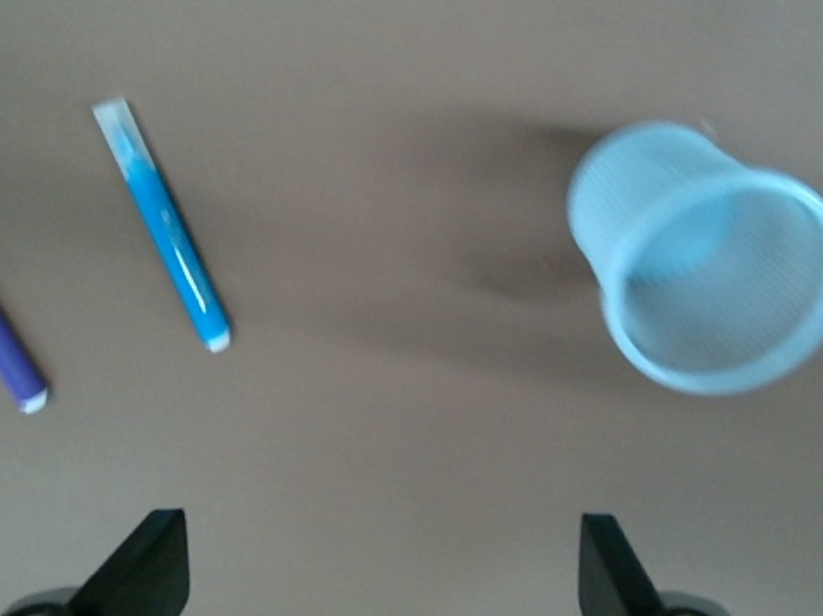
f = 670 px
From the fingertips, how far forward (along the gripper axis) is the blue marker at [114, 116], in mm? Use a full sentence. The fingertips would draw level with the blue marker at [114, 116] after a forward move of 164mm.
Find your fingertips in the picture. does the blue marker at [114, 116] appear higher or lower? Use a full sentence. In the picture, the blue marker at [114, 116] appears higher than the fingertips.
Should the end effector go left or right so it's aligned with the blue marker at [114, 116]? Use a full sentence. To grasp the blue marker at [114, 116], the jaws have to slide left.
